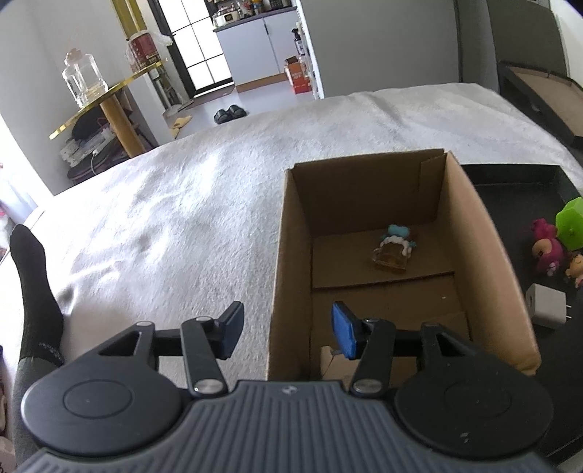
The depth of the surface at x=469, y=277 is 0.182 m.
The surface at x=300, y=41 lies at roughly 1.349 m from the camera.
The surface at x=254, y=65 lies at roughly 2.188 m from the camera.
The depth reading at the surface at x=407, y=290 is 0.222 m.
